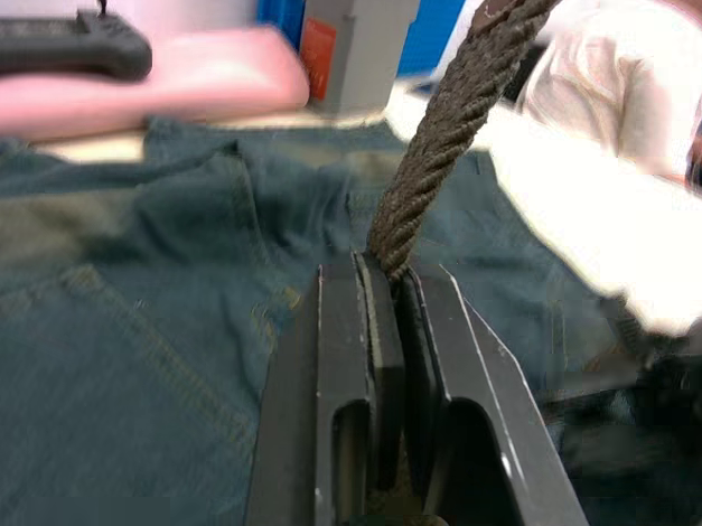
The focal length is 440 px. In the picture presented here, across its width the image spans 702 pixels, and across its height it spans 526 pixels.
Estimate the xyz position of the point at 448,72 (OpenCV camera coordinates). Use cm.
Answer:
(1.8, -3.6, 8.3)

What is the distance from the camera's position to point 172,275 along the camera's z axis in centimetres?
26.3

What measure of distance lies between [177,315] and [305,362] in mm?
204

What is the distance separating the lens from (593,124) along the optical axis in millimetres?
893

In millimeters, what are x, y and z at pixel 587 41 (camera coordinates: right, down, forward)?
(497, -465, 917)

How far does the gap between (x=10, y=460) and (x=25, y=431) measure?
1.3 cm

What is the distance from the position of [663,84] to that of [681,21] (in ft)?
0.539

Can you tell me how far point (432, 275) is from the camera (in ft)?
0.251

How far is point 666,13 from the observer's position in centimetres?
86.6

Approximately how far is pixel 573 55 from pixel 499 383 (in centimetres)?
108.3

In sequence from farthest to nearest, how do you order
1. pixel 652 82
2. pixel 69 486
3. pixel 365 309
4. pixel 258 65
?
pixel 652 82 > pixel 258 65 > pixel 69 486 > pixel 365 309

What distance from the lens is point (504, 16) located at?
2.92 inches

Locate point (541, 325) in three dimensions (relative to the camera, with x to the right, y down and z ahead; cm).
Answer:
(12.7, 4.1, 29.4)

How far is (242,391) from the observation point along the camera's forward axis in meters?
0.213

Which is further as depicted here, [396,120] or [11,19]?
[396,120]

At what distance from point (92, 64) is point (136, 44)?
0.042 meters

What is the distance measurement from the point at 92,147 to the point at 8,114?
60mm

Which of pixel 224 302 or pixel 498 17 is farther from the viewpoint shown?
pixel 224 302

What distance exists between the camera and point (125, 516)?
162mm

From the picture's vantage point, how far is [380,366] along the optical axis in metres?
0.062

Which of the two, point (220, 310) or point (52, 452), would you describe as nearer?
point (52, 452)

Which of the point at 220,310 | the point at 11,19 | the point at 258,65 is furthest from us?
the point at 258,65

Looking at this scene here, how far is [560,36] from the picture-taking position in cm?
97.0
